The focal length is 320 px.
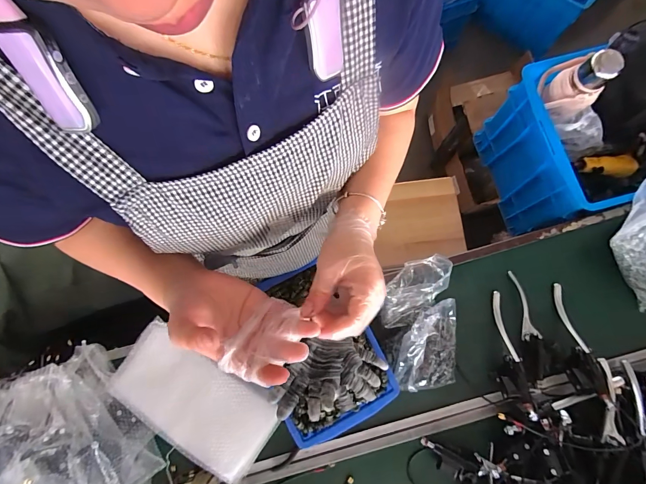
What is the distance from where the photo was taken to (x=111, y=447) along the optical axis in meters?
0.568

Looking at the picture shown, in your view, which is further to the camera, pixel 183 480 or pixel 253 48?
pixel 183 480

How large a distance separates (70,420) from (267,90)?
70.2 cm

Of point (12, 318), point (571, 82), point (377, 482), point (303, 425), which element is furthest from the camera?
point (12, 318)

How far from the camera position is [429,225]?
975mm

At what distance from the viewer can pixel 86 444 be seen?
557 millimetres

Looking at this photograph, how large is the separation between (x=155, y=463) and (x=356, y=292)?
605mm

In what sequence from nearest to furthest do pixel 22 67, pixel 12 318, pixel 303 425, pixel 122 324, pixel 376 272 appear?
pixel 22 67 → pixel 376 272 → pixel 303 425 → pixel 12 318 → pixel 122 324

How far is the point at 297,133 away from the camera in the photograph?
0.848 feet

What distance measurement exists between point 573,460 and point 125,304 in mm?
1251

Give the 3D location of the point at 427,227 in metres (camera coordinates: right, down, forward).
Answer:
(0.317, -0.045, 0.977)

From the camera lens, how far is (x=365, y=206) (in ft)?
1.135

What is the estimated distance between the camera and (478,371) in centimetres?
66.8

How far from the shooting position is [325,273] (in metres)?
0.305

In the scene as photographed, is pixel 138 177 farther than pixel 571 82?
No

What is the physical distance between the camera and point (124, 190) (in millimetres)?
232

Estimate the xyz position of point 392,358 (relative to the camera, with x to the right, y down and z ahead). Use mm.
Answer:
(136, 225, 618)

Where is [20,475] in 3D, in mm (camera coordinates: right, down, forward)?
(-483, 372, 500)

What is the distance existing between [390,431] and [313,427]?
18.8 centimetres

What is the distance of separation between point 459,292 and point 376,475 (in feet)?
1.374

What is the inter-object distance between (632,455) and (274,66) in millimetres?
804

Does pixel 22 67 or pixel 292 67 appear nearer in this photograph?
pixel 22 67

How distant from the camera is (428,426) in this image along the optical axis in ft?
2.123
